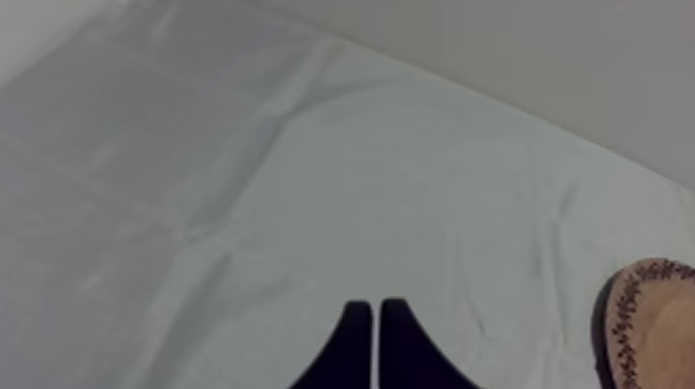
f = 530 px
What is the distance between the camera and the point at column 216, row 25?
about 55 cm
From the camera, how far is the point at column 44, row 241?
about 31 cm
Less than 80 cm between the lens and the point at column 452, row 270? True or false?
true
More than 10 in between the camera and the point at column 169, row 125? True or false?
true
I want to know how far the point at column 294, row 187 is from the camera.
about 40 cm
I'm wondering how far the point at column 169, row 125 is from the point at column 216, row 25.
about 18 cm
